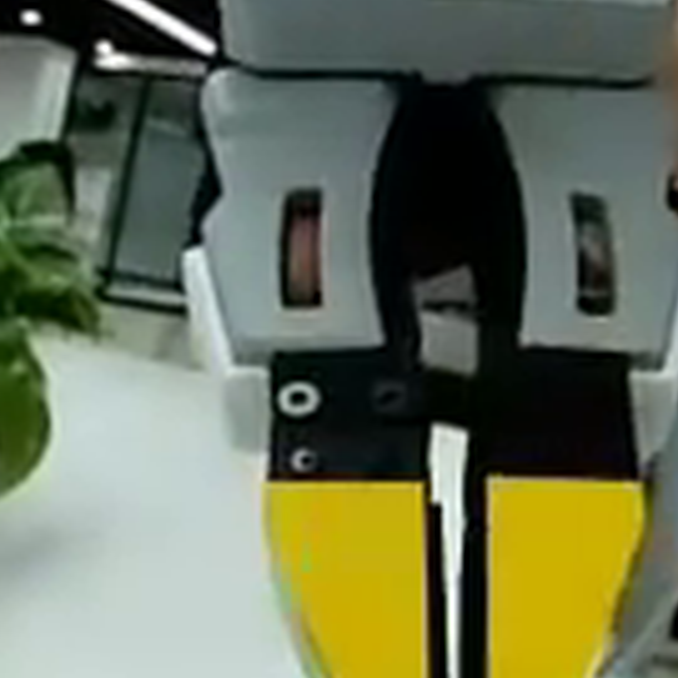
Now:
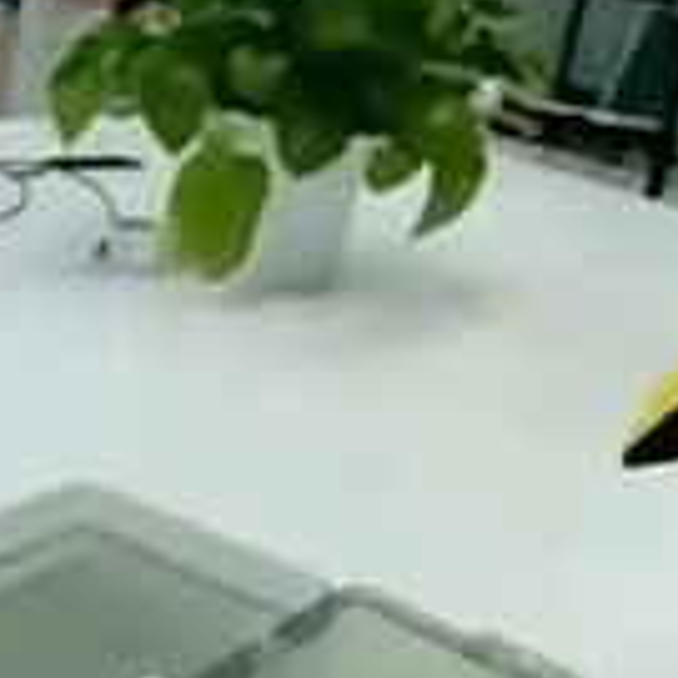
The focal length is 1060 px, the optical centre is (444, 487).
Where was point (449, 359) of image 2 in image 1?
[29, 636]
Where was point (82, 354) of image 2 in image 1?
out of view
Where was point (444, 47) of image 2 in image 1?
out of view
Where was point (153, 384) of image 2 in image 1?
out of view
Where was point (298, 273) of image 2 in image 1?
out of view
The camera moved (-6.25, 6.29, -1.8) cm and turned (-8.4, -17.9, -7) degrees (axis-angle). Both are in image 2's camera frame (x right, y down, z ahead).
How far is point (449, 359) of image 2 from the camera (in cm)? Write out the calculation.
Same point in image 1: (29, 636)
Lens distortion: too large to triangulate
Depth ≈ 71.1 cm
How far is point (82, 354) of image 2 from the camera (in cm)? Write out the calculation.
Same point in image 1: out of view, so can't triangulate
Depth ≈ 57.3 cm
